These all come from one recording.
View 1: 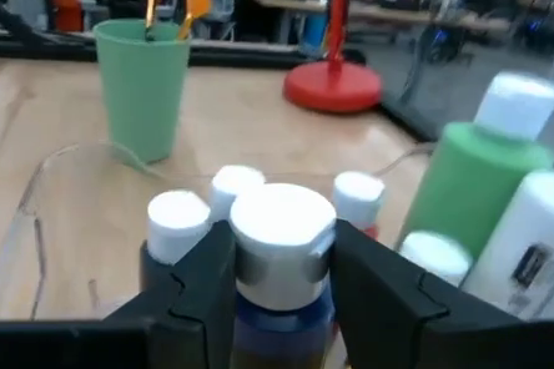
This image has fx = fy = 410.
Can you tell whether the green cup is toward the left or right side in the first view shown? left
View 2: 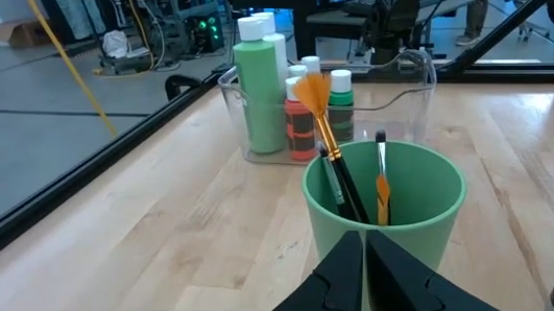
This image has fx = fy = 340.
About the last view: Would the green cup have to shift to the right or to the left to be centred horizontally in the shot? left
